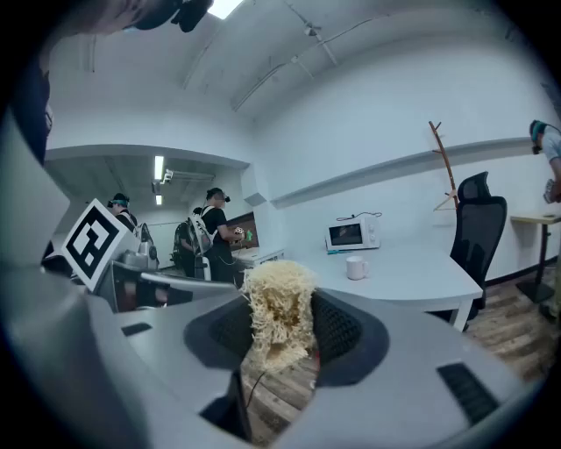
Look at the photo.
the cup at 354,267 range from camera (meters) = 0.54
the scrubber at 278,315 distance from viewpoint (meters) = 0.09
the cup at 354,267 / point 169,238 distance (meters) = 5.67
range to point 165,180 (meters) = 2.66
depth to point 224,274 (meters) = 1.27
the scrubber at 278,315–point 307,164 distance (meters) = 1.71
